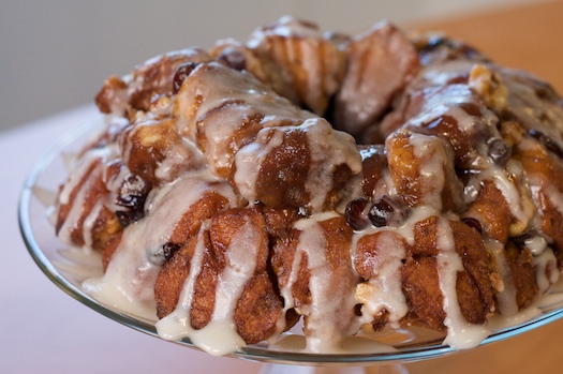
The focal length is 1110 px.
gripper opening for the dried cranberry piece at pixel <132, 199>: 10 millimeters
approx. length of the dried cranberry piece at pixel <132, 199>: 19 millimeters
